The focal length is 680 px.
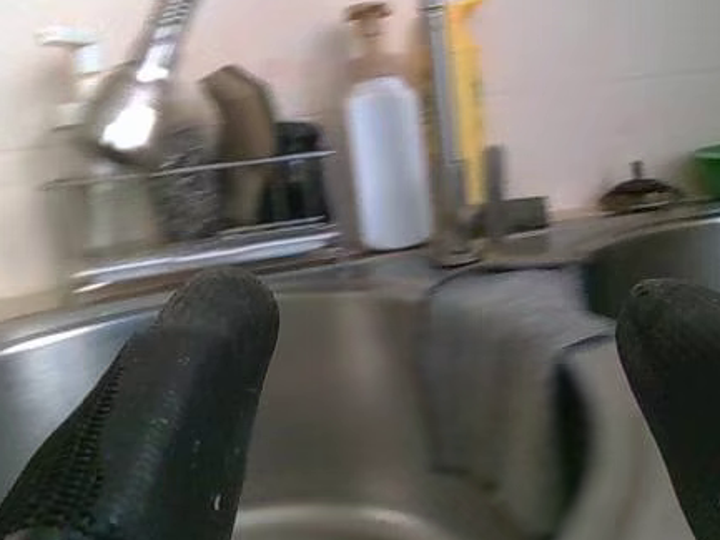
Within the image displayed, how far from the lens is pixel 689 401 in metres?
0.080

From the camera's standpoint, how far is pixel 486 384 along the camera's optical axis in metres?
0.366

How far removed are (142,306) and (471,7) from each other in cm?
35.3

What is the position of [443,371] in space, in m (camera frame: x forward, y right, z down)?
(0.408, 0.050, 0.060)

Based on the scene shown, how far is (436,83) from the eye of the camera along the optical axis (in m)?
0.458

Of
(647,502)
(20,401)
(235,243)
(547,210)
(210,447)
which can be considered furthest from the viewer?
(547,210)

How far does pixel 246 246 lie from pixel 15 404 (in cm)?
17.4

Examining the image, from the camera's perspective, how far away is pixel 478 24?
1.850 feet

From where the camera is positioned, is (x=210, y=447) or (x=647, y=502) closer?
(x=210, y=447)

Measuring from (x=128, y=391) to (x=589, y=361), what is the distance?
26.3 cm

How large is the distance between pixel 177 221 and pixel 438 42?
225 mm

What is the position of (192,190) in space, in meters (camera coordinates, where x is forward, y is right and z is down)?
(0.488, -0.119, -0.057)

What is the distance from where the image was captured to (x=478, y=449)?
1.290 feet

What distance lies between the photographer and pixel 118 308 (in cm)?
47.4

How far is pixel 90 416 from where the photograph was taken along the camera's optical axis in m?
0.066

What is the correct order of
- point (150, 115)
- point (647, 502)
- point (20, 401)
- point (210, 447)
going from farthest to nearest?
point (20, 401) > point (150, 115) > point (647, 502) > point (210, 447)

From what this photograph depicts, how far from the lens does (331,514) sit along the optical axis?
48.2 centimetres

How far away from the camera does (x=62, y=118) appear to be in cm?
48.3

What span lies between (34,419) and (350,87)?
316 millimetres

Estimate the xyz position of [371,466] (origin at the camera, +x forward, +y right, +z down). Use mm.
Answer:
(471, 8, 133)

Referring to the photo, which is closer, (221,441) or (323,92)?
(221,441)

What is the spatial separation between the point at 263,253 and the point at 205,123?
0.101m

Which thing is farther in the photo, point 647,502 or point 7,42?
point 7,42
